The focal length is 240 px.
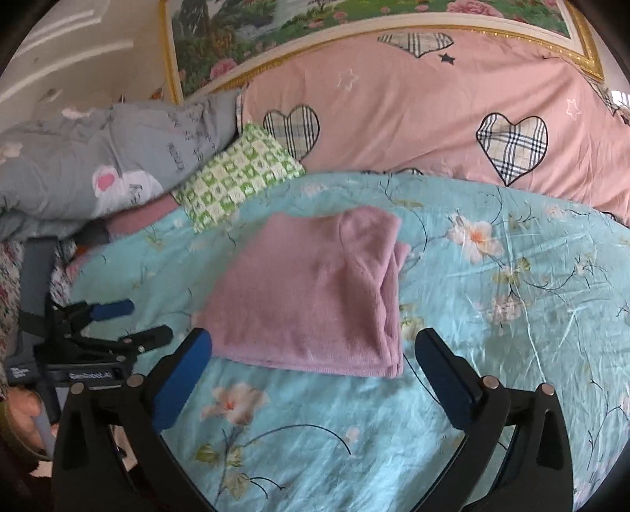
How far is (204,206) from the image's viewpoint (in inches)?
24.05

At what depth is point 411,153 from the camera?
1.601 ft

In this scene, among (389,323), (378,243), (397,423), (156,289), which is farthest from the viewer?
(156,289)

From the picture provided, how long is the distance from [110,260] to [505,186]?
952 mm

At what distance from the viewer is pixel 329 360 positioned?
0.20 m

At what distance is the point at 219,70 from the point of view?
2.857 feet

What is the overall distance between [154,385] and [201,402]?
7.20 inches

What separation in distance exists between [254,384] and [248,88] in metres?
0.82

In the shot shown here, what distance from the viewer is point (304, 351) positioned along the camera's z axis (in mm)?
207

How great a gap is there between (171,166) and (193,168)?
0.07 meters

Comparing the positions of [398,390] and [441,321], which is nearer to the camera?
[398,390]

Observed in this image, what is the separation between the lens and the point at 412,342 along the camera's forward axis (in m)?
0.24

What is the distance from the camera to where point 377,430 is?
0.16 meters

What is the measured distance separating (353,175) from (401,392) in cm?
52.9

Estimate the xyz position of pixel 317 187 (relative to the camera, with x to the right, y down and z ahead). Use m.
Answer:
(0.012, -0.177, 0.589)

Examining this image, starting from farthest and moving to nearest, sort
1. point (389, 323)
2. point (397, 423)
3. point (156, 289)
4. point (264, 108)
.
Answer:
point (264, 108) → point (156, 289) → point (389, 323) → point (397, 423)

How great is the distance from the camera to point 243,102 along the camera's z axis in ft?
2.12

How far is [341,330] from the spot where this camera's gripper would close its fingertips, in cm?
8.4

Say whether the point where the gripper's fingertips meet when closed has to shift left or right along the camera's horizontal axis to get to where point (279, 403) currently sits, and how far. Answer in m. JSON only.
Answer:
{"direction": "left", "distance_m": 0.032}

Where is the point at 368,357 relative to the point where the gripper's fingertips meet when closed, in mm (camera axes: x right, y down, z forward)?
(46, 47, 56)

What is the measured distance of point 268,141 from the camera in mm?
668

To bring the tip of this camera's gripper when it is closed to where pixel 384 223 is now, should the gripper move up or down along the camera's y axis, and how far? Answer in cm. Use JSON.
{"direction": "up", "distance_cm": 8.5}

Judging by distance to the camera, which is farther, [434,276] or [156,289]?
[156,289]

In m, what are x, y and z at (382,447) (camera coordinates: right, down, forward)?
(0.057, 0.156, 0.147)

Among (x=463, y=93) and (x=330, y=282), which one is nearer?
(x=330, y=282)

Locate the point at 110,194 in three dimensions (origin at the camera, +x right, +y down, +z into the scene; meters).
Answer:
(-0.483, -0.152, 0.411)

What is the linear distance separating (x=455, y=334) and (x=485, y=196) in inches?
13.32
